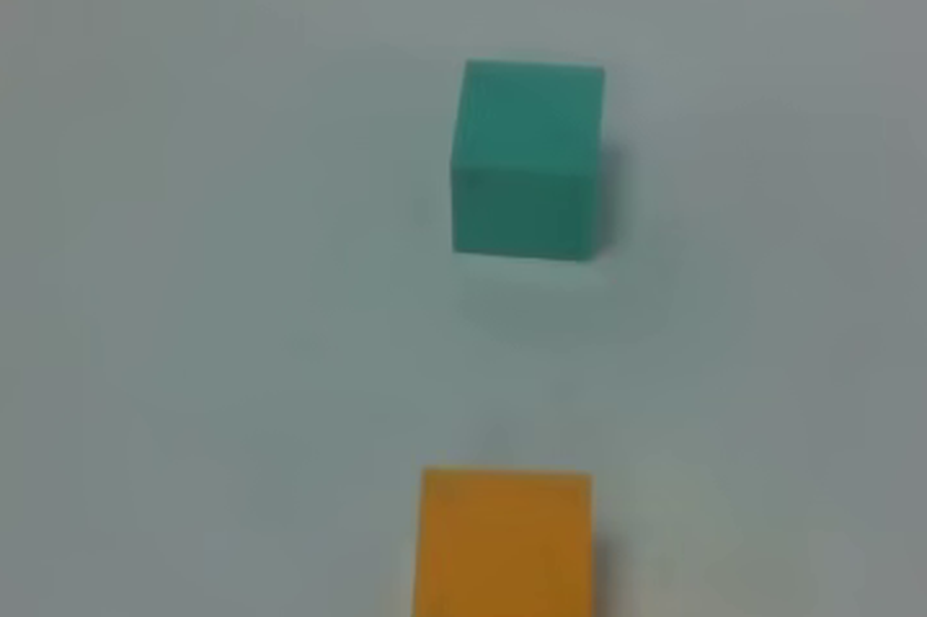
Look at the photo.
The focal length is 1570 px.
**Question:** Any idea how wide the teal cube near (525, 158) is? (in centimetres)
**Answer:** 4.1

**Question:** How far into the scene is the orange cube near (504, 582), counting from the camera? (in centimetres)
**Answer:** 35.4

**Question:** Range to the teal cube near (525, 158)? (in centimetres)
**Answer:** 43.0

